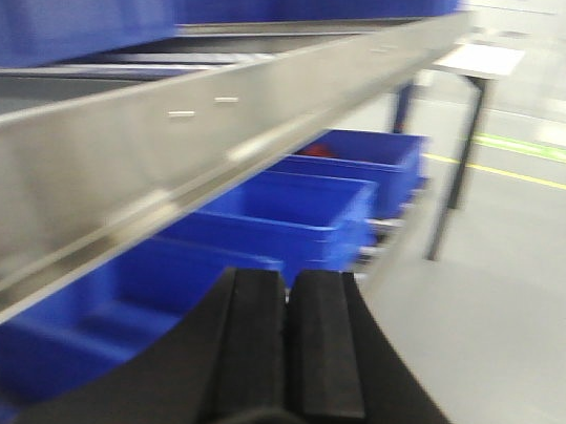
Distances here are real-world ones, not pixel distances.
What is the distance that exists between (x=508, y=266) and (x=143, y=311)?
1.530m

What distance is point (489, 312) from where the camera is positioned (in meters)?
1.739

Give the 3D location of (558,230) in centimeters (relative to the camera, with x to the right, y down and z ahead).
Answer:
(125.1, 8.2, 240.0)

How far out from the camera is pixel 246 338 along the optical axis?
0.094 meters

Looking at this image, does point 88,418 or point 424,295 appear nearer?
point 88,418

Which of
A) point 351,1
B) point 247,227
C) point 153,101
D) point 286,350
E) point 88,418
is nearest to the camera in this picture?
point 88,418

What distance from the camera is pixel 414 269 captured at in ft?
6.313

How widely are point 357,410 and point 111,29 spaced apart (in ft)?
2.326

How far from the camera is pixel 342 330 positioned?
99 mm

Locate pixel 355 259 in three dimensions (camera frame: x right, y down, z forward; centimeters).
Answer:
(15.2, 10.0, 109.7)

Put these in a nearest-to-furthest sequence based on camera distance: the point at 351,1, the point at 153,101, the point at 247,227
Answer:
the point at 153,101
the point at 247,227
the point at 351,1

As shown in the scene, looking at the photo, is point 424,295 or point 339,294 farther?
point 424,295

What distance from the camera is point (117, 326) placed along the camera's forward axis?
1039 mm

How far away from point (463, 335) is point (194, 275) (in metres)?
0.988

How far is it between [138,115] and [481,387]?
1.363 m

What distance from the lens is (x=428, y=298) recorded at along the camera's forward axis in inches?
69.78

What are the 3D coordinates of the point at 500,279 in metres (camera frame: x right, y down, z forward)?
(0.802, 0.249, 1.948)

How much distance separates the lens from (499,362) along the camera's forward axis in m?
1.503

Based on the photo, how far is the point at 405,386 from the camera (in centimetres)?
8.4

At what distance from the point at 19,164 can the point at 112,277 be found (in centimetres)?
86.9

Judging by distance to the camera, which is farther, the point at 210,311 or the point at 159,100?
the point at 159,100

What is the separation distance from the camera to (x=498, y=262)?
6.780ft

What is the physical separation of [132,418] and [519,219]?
2.659 meters
